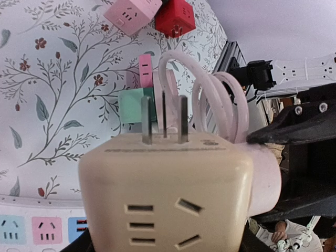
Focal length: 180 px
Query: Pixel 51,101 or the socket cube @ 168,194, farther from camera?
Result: Pixel 51,101
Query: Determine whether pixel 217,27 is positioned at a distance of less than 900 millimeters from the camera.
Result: Yep
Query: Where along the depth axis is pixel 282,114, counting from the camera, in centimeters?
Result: Approximately 10.4 centimeters
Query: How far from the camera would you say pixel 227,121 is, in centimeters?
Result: Approximately 9.1 centimeters
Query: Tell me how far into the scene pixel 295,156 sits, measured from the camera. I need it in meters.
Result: Approximately 0.119 meters
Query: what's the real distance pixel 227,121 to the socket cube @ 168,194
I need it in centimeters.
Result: Approximately 5.9 centimeters
